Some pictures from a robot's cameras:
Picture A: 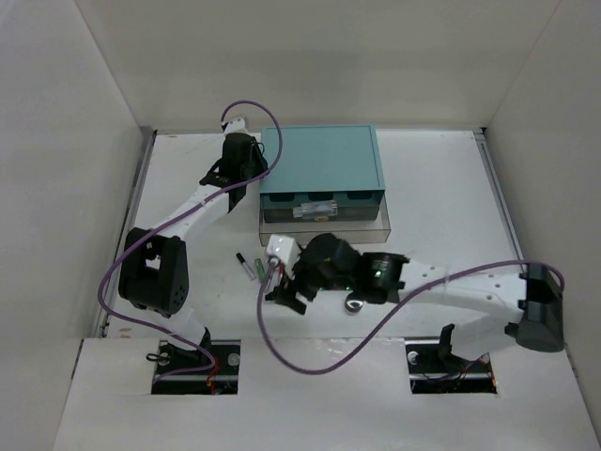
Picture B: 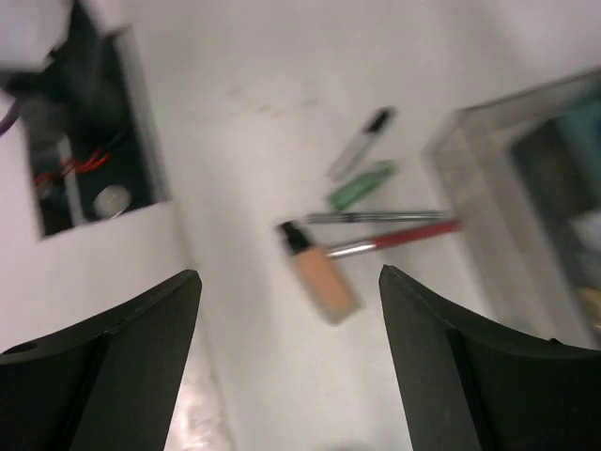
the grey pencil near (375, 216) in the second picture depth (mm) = 349
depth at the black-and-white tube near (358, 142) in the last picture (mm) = 365
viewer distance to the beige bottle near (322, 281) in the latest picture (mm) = 311
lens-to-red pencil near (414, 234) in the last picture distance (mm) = 343
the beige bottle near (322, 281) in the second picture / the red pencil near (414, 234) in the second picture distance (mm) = 100
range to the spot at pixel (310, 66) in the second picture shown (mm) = 381
